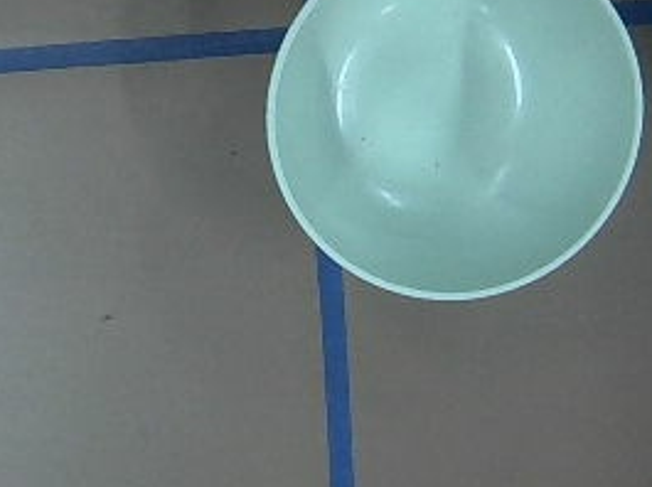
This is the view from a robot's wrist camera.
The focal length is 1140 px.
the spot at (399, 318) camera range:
19.3 in.
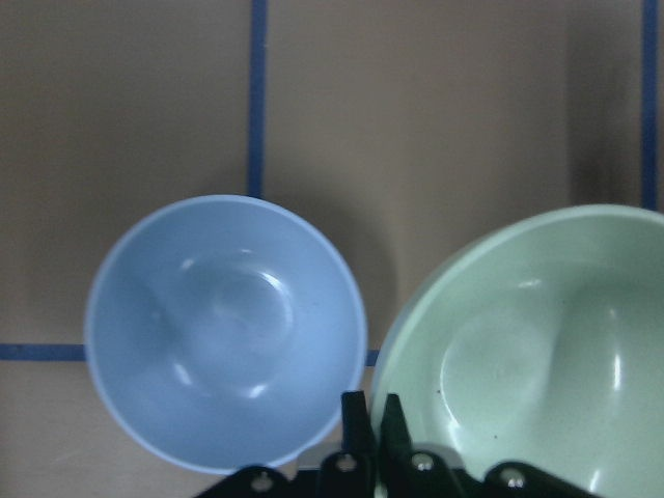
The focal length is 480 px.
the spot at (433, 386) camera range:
7.2 in.
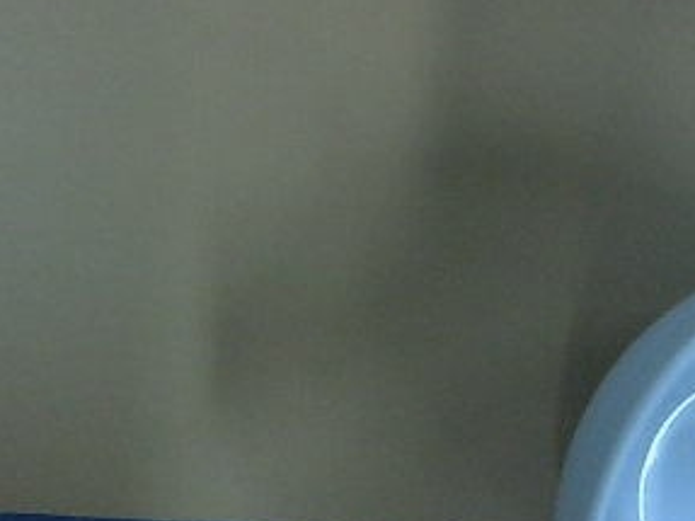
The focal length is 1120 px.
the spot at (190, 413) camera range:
9.6 in.
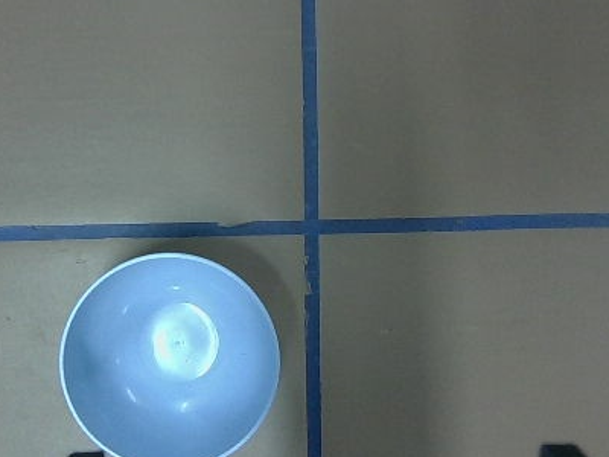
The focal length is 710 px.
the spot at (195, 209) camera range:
19.0 in.
